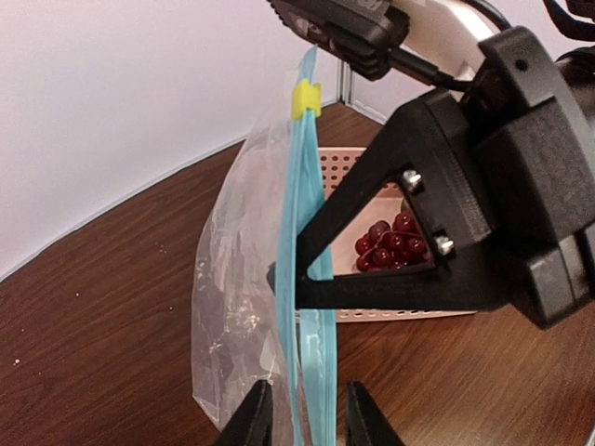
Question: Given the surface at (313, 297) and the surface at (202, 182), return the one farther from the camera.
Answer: The surface at (202, 182) is farther.

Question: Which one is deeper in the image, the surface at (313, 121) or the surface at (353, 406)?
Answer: It's the surface at (313, 121).

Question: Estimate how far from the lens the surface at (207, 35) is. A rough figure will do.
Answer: Around 422mm.

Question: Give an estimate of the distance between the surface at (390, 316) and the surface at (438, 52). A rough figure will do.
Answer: Straight line: 272mm.

